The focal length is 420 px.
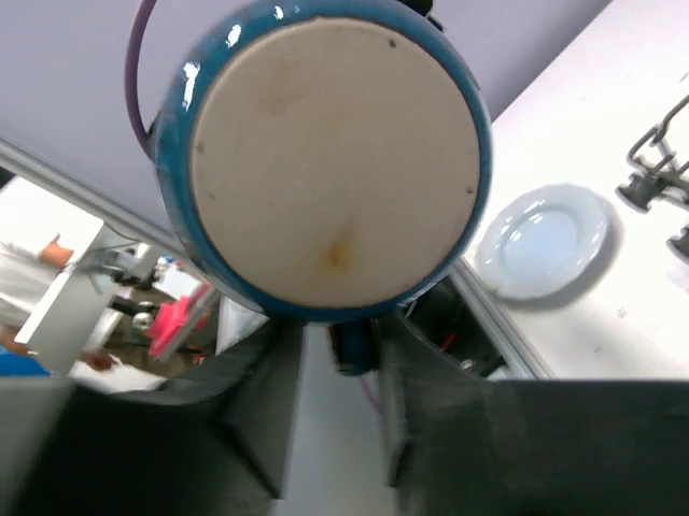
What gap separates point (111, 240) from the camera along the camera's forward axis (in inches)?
32.15

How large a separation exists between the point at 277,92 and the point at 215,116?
14 millimetres

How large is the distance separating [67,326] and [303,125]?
0.843 meters

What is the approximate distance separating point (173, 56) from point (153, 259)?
457 millimetres

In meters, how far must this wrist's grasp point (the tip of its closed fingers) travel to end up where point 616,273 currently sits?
0.356

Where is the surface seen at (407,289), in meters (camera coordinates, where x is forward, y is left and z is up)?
(0.107, -0.014, -0.009)

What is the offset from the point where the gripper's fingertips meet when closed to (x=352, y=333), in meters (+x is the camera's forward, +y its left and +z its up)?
(-0.027, -0.005, -0.004)

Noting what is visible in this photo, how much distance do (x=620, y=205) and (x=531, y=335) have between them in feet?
0.531

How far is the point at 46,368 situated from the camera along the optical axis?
712mm

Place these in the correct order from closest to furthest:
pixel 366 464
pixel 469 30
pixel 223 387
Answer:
pixel 223 387
pixel 366 464
pixel 469 30

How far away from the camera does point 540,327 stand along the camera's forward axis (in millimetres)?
427

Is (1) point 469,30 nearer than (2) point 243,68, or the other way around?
(2) point 243,68

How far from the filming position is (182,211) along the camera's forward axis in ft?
0.308

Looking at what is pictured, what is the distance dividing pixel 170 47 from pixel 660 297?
63.1cm

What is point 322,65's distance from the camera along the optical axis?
90mm

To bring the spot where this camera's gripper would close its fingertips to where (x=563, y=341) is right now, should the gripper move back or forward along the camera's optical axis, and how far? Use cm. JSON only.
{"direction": "forward", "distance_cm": 25.2}

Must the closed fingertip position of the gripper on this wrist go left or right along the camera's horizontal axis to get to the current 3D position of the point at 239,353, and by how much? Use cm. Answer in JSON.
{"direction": "left", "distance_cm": 2.0}

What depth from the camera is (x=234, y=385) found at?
0.075 m

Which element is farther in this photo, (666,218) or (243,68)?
(666,218)

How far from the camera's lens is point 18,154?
1.863 ft

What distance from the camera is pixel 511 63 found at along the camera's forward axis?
67.1 cm

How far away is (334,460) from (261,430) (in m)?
0.515

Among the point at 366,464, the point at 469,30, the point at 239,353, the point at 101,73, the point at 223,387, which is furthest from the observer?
the point at 469,30

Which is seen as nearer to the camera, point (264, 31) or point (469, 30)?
point (264, 31)

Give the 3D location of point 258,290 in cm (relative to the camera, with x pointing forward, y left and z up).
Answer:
(10.1, 2.2, -0.8)

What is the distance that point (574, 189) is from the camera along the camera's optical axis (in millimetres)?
463

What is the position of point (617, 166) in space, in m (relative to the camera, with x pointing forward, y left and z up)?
(0.457, -0.289, 0.098)
